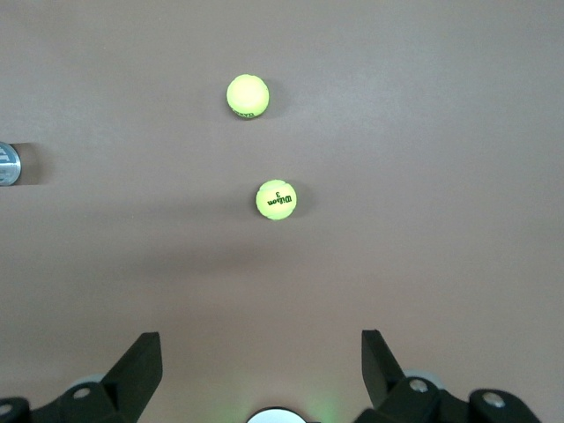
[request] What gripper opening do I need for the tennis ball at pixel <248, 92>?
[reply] 2.6 inches wide.
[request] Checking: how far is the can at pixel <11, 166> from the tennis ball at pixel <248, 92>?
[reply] roughly 17.4 inches
